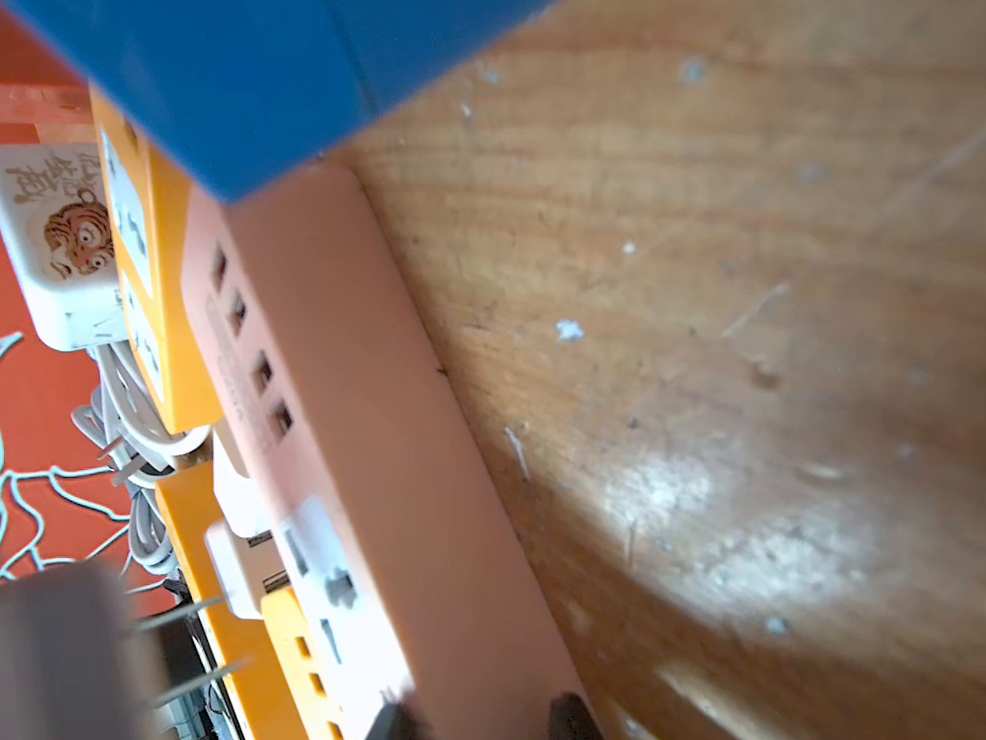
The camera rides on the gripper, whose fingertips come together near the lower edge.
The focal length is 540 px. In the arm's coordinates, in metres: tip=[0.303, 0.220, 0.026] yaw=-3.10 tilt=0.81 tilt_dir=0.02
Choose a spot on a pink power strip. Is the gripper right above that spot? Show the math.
Pink power strip: at (399, 551)
Where the gripper would land: (487, 729)
Offset right in the image: about -0.015 m
Offset up in the image: about 0.033 m
Image right, in the arm's axes = (cos(yaw), sin(yaw)) = (cos(-3.10), sin(-3.10)) = (-0.999, -0.042)
Image up, in the arm's axes = (-sin(yaw), cos(yaw)) = (0.042, -0.999)
Move = offset right * image right + offset up * image up = -0.015 * (-0.999, -0.042) + 0.033 * (0.042, -0.999) = (0.016, -0.032) m
Goal = tip + move = (0.303, 0.220) + (0.016, -0.032) = (0.319, 0.188) m
Distance to move = sqrt(0.016^2 + (-0.032)^2) = 0.036 m
Lined up (within 0.02 m)? 0.036 >= 0.02, so no
